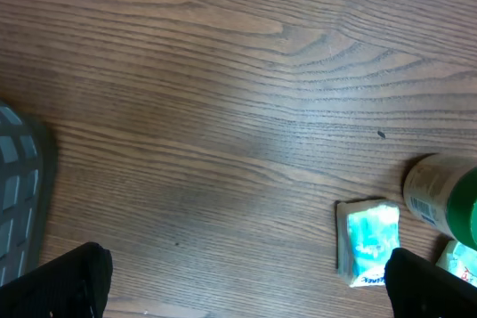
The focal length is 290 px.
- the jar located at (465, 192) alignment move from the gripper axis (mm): right: 155; down: 38
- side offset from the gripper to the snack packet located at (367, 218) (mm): right: 105
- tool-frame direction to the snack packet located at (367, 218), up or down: down
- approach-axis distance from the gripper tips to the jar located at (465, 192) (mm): 100
